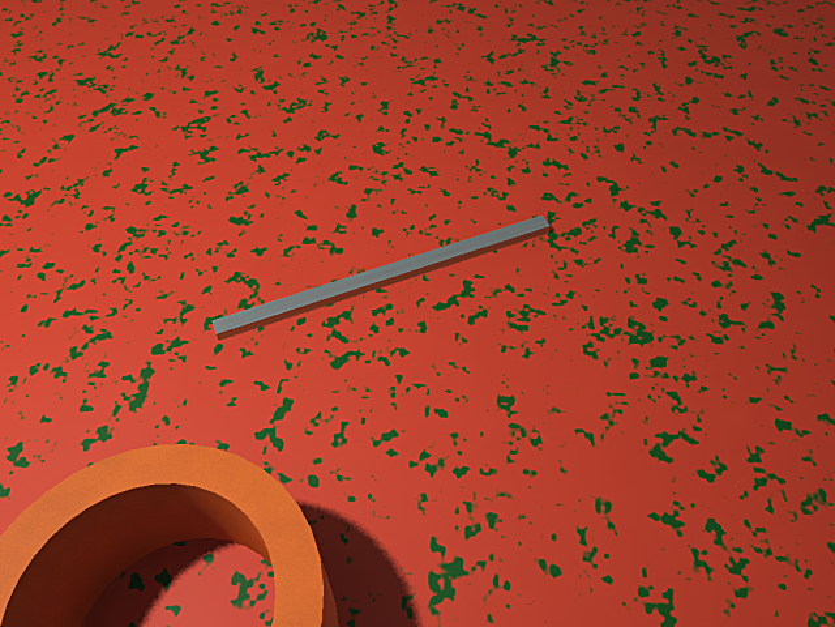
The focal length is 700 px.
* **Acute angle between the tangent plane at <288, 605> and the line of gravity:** 90°
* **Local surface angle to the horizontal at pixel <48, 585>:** 90°
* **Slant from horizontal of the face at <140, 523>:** 90°
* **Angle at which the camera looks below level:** 52°
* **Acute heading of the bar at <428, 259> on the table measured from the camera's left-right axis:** 23°
